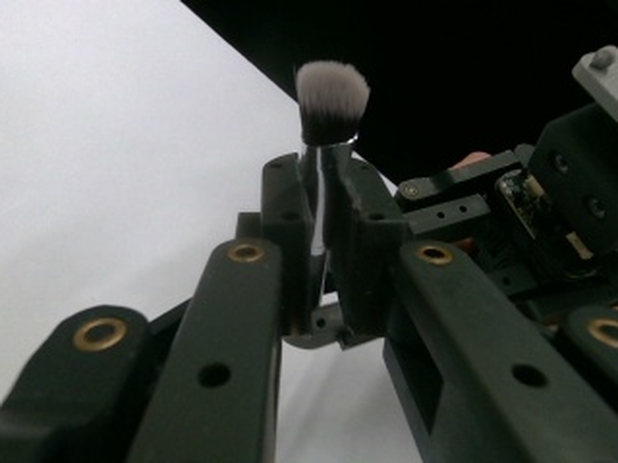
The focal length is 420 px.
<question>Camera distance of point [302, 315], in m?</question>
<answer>Approximately 0.091 metres.</answer>
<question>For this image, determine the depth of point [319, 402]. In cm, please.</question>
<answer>Approximately 23.5 centimetres.</answer>
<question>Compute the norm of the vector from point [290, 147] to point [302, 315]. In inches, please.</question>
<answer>Approximately 13.6 inches.</answer>
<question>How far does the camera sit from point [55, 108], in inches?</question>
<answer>Approximately 10.5 inches.</answer>
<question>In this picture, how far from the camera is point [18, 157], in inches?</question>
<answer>Approximately 8.9 inches.</answer>
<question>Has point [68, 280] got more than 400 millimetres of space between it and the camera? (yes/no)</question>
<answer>No.</answer>
